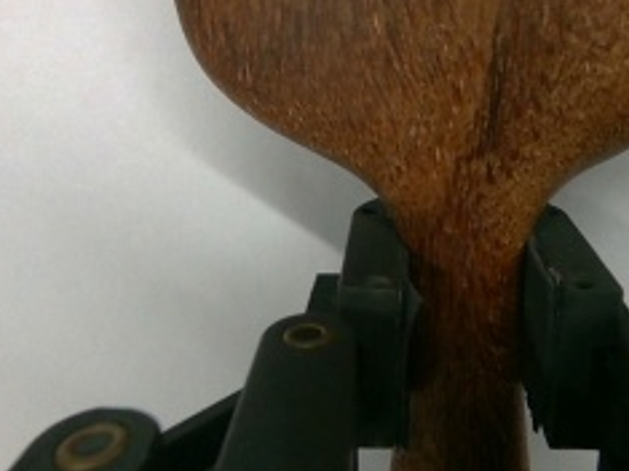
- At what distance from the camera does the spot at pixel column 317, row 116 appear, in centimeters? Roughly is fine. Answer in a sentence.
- Its depth is about 7 cm.
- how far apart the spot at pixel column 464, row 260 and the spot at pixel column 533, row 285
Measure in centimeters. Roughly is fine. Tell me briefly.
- 1 cm or so.
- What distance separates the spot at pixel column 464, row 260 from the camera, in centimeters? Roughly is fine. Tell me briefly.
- Roughly 7 cm.
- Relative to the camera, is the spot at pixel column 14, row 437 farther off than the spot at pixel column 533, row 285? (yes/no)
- Yes
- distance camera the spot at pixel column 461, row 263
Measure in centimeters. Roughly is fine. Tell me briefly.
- Somewhere near 7 cm.
